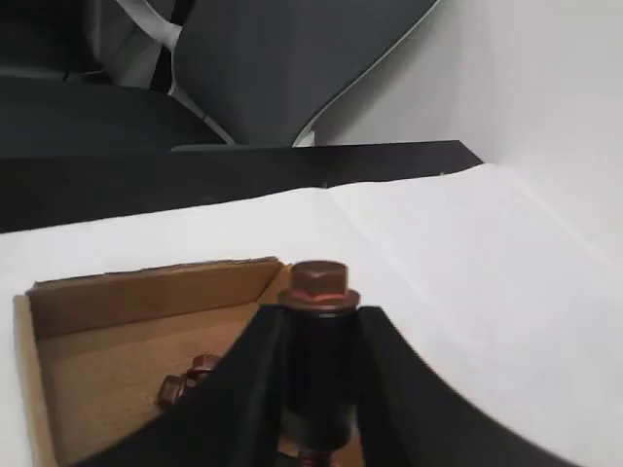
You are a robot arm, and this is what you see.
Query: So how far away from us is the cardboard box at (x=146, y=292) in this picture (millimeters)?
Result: 311 millimeters
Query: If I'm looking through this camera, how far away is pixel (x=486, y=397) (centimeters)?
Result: 40.4 centimeters
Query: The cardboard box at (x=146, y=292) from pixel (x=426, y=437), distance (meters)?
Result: 0.276 meters
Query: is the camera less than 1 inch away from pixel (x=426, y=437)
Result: No
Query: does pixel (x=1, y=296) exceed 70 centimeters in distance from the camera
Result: No
